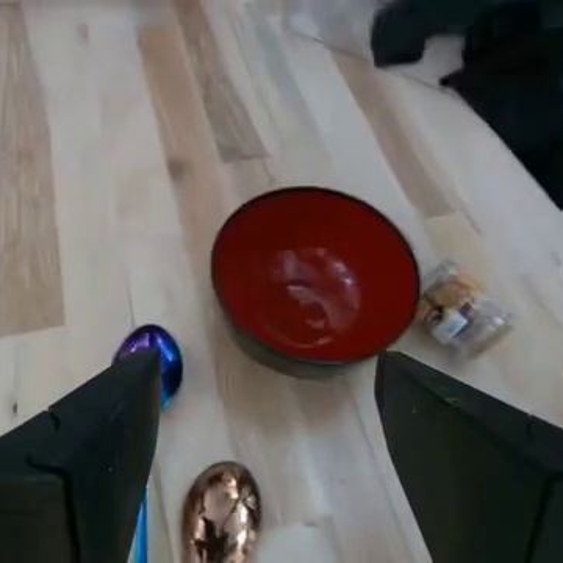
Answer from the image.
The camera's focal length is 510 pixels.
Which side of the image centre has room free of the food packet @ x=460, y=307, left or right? left
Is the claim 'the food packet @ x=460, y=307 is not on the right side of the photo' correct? no
